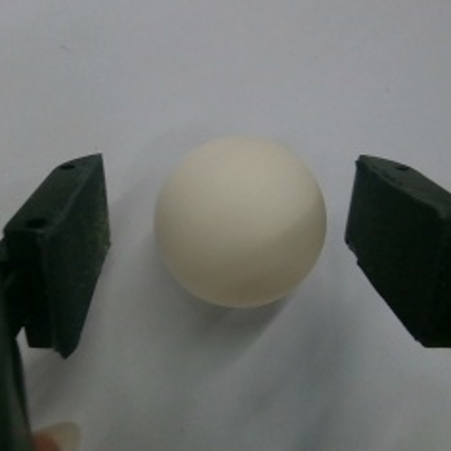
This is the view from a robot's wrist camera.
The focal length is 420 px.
The real width of the cream-white ball is roughly 1.5 inches.
In this image, the depth of the cream-white ball is roughly 3.3 inches.
